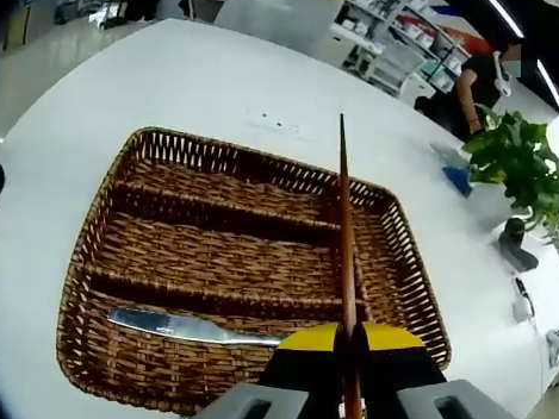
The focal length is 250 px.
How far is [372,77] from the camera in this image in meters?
2.29

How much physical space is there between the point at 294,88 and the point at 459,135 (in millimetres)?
1089

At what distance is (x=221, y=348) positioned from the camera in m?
0.18

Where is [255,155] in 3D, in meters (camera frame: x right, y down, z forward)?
(-0.029, -0.062, 0.287)

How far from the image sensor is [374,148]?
52.1cm

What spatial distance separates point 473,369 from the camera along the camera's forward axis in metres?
0.23

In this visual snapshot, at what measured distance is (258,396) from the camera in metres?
0.06

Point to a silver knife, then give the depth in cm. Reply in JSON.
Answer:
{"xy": [180, 326], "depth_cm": 18.4}

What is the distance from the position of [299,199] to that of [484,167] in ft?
1.61

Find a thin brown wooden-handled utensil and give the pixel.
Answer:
(343, 223)

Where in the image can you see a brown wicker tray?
(92,244)

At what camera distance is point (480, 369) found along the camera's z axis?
0.23m

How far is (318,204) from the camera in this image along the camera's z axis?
32.8cm

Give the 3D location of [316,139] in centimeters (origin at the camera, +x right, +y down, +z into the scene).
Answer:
(6.4, -12.8, 44.8)

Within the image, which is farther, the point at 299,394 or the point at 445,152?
the point at 445,152

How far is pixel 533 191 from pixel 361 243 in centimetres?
42.7

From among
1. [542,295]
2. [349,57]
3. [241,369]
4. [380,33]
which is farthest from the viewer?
[380,33]

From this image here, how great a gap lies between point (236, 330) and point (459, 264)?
40.5cm

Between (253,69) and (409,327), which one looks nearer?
(409,327)

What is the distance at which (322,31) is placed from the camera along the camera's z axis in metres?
0.83
